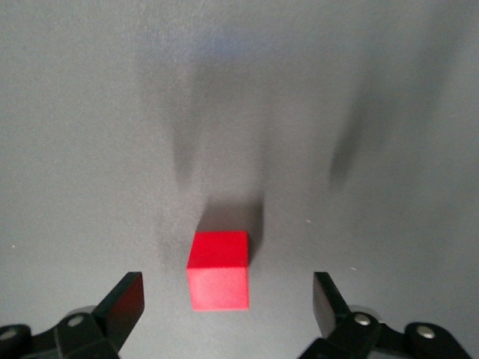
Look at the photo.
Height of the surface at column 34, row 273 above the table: 0 millimetres
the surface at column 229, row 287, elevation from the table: 33 millimetres
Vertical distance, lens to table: 157 millimetres
